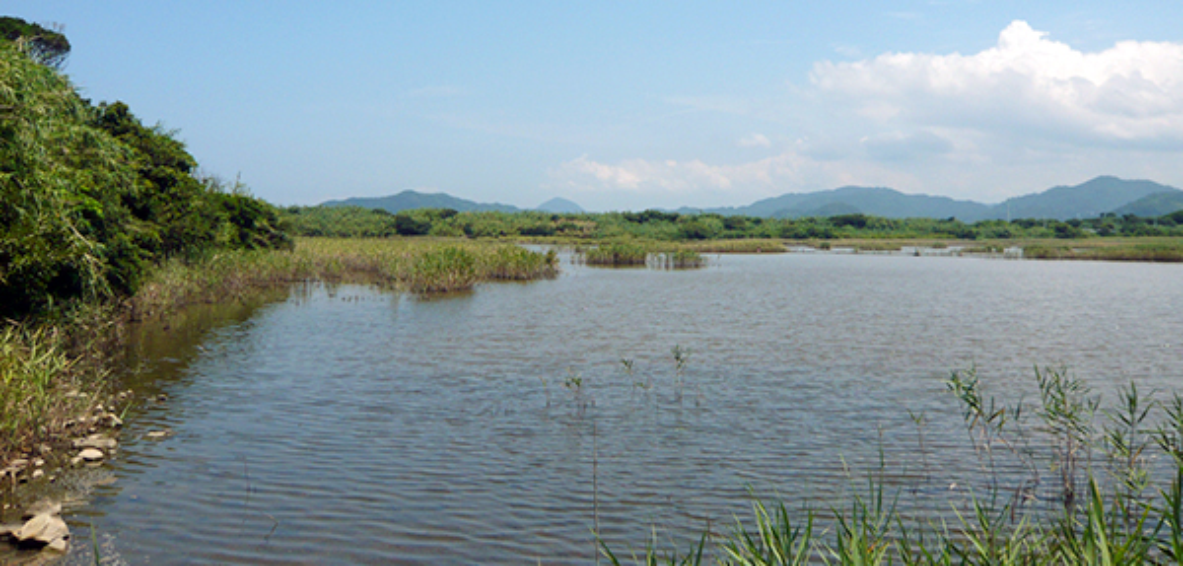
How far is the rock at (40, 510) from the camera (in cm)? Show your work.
Endpoints: (23, 513), (62, 506)
Real size ≈ 31.9 cm
Size in the image = √((62 - 23)² + (513 - 506)²) = 40 px
Focal length ≈ 730 px
Distance = focal length × real size / size in the image = 730 × 31.9 / 40 = 582.2 cm
